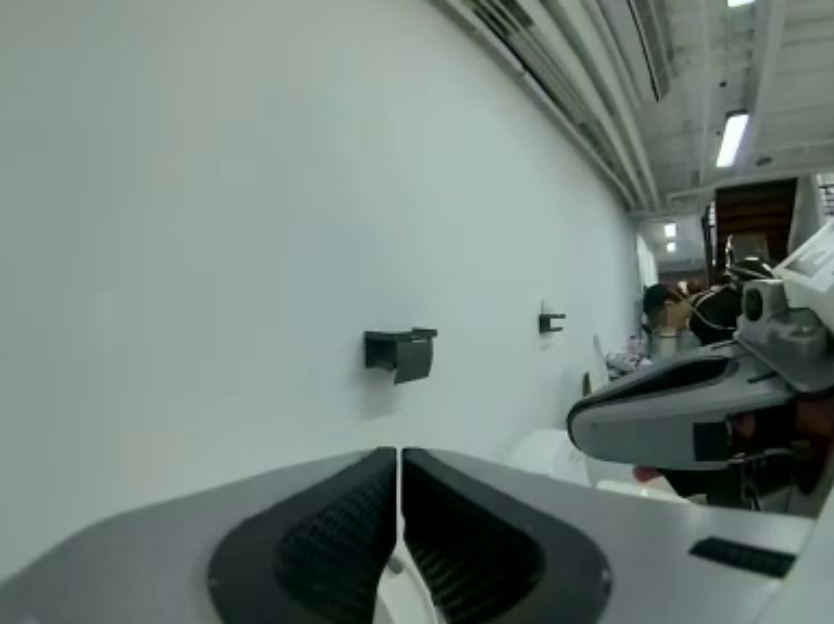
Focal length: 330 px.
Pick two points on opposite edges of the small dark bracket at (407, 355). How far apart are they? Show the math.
True span ≈ 17.4 cm
Opposite edges: (365, 355), (432, 355)
Span in pixels = 432 - 365 = 67 px
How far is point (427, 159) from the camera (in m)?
1.058
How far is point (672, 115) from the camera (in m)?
2.213
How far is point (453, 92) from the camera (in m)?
1.201
